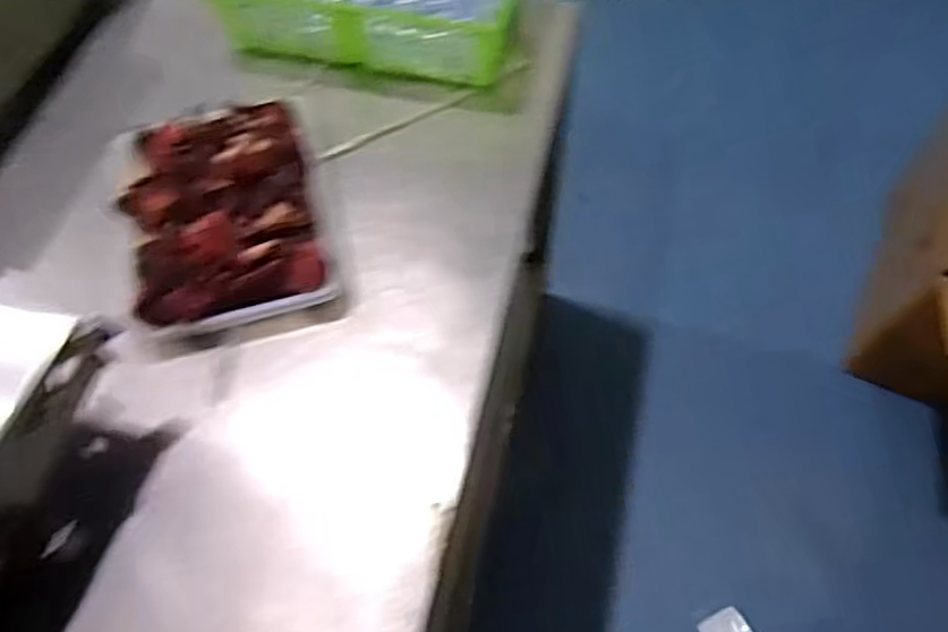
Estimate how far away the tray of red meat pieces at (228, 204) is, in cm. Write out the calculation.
Endpoints: (192, 115), (243, 325)
Actual span ≈ 21.4 cm
Span in the image = √((243 − 192)² + (325 − 115)²) = 216 px
Focal length ≈ 770 px
Depth = focal length × actual span / span in the image = 770 × 21.4 / 216 = 76.3 cm
